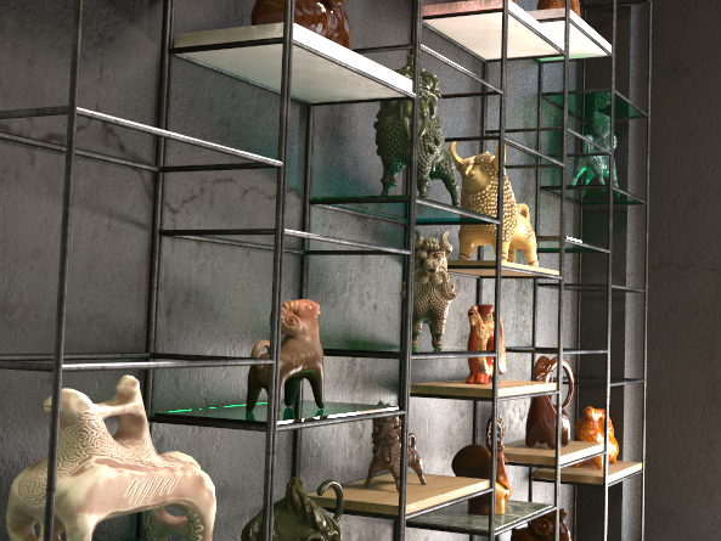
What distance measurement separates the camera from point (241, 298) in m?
2.22

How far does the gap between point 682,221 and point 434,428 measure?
1.79 meters

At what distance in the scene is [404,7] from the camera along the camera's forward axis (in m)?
2.84

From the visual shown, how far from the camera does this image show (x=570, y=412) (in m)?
4.07

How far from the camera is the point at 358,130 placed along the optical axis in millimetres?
2630

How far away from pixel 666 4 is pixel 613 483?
6.63 ft

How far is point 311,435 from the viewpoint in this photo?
2.46 m

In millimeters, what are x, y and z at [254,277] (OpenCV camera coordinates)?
(-218, 15, 2259)

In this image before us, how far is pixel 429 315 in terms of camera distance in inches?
98.7

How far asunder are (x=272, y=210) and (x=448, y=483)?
0.82 metres

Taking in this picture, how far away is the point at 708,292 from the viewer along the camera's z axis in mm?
4220

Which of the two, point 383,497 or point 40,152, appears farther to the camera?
point 383,497

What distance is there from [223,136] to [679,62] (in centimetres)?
275

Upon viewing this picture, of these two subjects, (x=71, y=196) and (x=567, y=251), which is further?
(x=567, y=251)

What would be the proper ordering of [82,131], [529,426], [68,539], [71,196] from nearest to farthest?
[71,196] → [68,539] → [82,131] → [529,426]

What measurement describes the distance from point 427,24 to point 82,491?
1.80 m

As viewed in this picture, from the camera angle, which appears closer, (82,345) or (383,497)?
(82,345)

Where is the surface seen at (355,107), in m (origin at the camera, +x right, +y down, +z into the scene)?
(-0.01, -0.40, 2.62)

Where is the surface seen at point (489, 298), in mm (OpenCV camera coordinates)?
(406, 88, 3363)

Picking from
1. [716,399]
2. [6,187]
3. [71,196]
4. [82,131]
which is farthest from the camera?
[716,399]

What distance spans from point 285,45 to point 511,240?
1339 millimetres

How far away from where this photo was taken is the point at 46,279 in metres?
1.76

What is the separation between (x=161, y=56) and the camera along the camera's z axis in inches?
78.6
